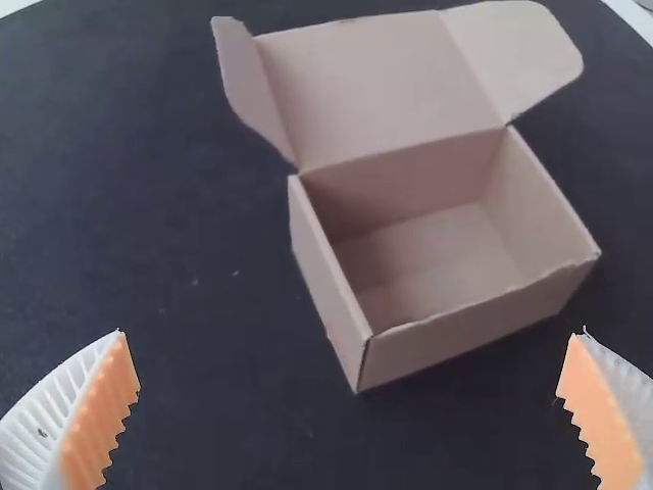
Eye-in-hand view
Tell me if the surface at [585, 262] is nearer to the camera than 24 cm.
no

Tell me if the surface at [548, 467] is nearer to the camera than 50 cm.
yes

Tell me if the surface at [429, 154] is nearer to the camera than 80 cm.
yes

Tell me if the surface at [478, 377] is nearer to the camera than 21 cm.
no

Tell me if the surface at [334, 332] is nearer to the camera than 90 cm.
yes

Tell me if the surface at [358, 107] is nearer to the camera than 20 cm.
no

